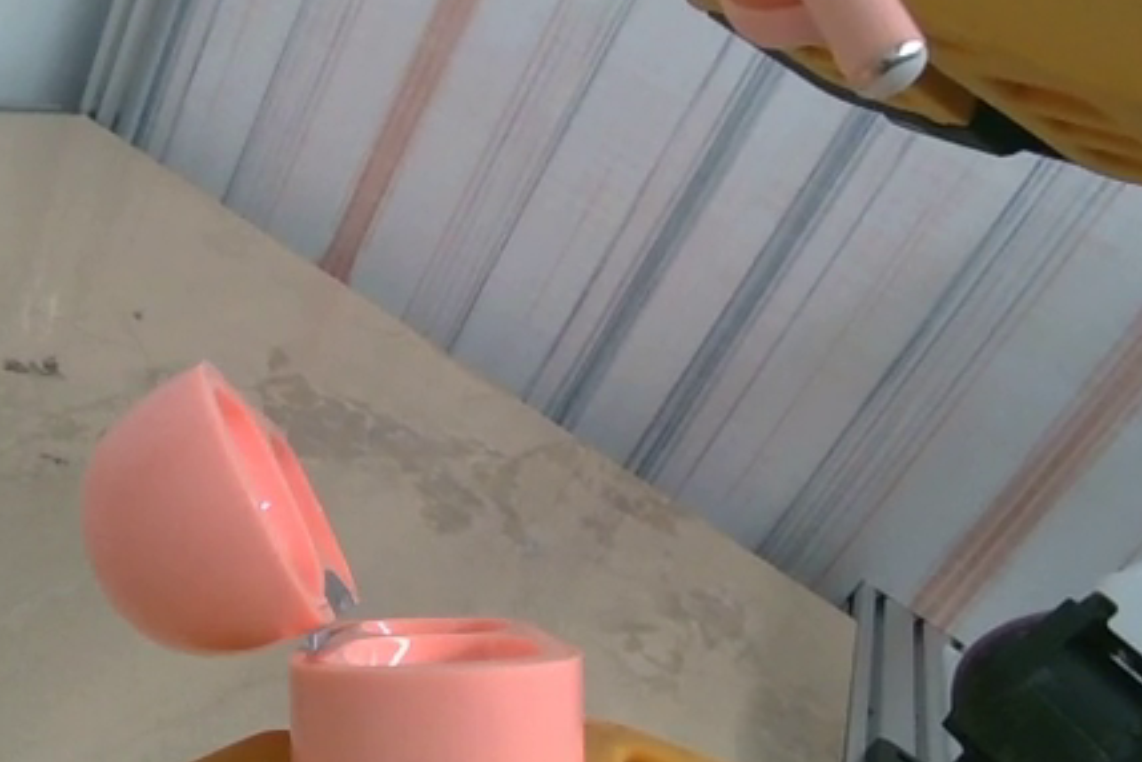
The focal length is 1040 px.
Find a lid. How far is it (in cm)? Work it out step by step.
Pixel: (214, 550)
Edge pixels: (140, 404), (262, 647)
Apparent size = √((262 − 140)² + (647 − 404)²) = 272 px
Actual size ≈ 1.9 cm
Distance from the camera = focal length × actual size / apparent size = 1040 × 1.9 / 272 = 7.3 cm
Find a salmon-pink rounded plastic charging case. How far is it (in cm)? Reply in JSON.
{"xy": [432, 726], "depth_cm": 6.5}
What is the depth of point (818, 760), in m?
0.53
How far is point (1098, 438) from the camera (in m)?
0.67
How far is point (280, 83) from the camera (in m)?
0.85
